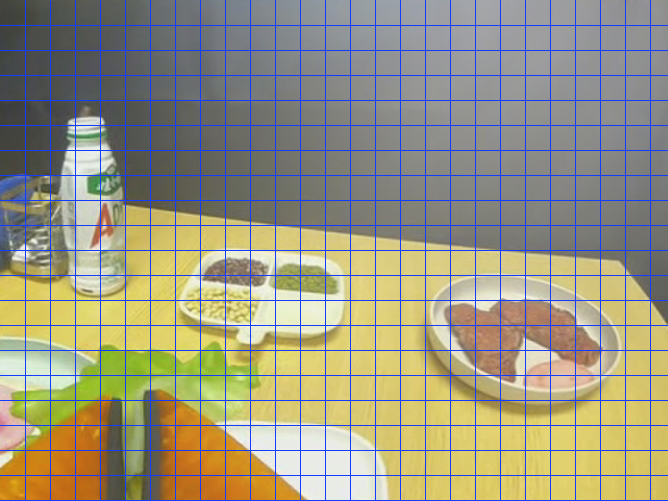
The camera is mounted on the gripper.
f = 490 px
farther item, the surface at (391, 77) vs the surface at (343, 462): surface at (391, 77)
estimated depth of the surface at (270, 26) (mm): 556
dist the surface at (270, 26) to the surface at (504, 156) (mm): 344
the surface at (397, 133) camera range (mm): 596
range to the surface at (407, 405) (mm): 363
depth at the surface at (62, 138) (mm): 680
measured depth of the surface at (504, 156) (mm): 592
